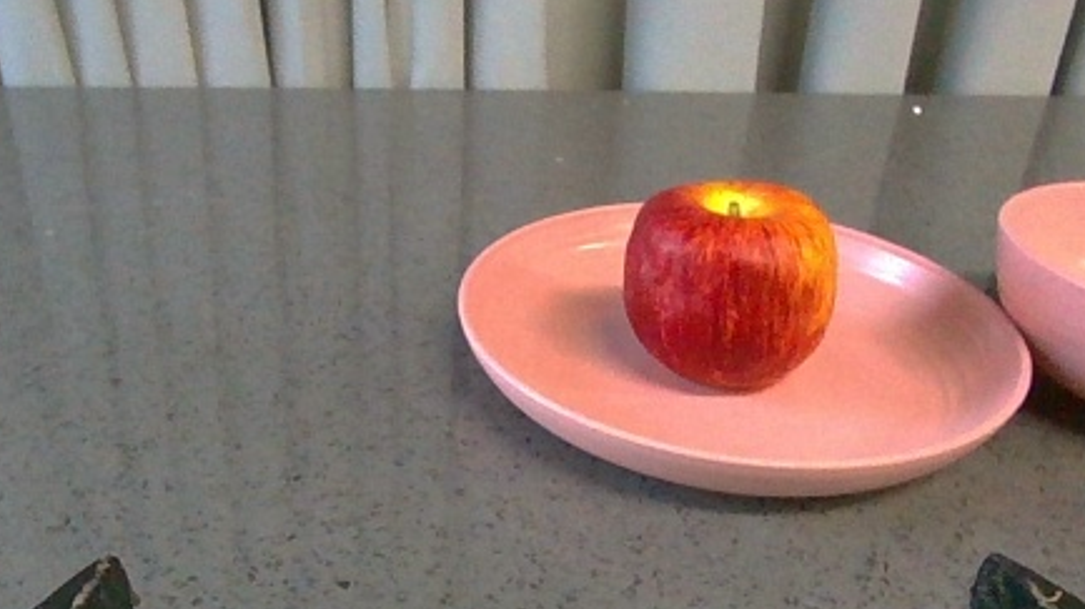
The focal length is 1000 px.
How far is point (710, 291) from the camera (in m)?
0.32
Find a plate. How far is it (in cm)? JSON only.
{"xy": [920, 369], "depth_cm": 36.0}
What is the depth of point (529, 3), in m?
0.69
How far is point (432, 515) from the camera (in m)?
0.30
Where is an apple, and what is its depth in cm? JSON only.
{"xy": [730, 269], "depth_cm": 31.2}
